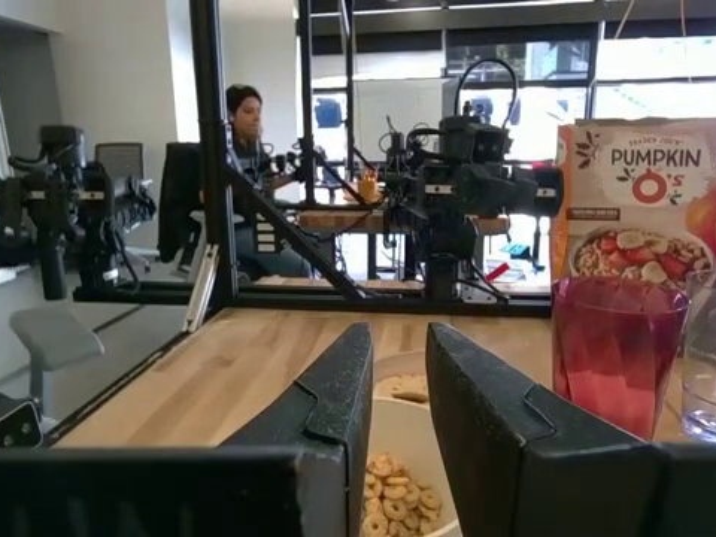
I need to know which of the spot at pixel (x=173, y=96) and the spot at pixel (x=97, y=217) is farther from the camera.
the spot at pixel (x=173, y=96)
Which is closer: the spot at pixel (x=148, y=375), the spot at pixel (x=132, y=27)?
the spot at pixel (x=148, y=375)
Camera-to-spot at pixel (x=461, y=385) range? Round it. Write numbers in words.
three inches
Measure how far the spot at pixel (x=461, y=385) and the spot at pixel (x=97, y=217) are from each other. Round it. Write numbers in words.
thirty-seven inches
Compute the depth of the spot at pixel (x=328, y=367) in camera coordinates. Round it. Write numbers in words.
three inches
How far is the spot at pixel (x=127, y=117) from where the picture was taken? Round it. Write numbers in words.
one hundred seventy-six inches
